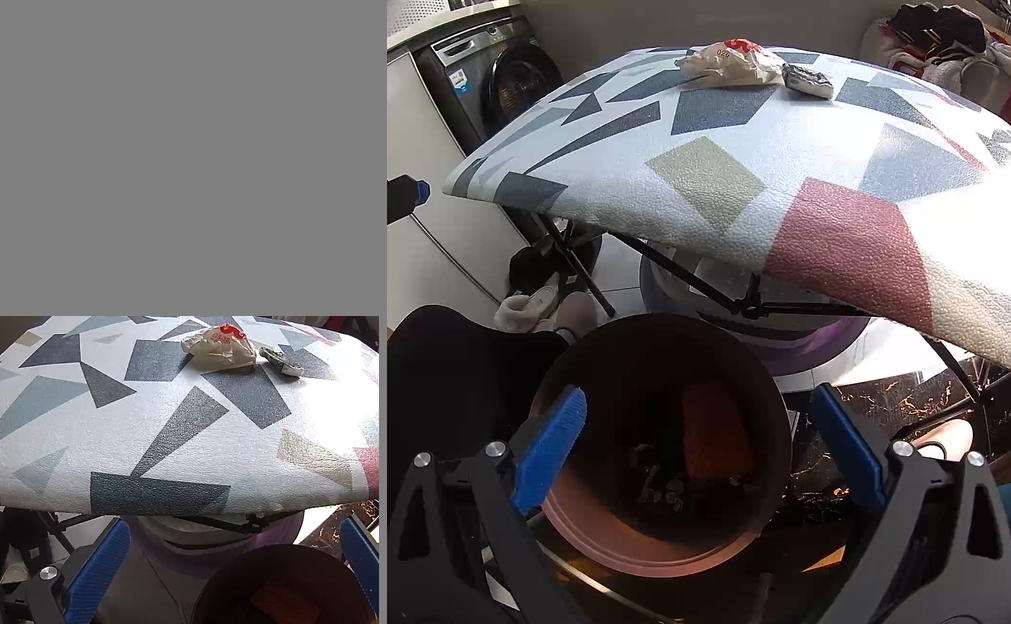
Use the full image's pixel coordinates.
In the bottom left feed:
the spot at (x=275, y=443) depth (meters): 0.254
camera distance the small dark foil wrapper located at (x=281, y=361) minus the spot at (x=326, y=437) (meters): 0.074
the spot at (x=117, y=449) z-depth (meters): 0.234
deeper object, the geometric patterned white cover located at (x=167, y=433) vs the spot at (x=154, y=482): geometric patterned white cover located at (x=167, y=433)
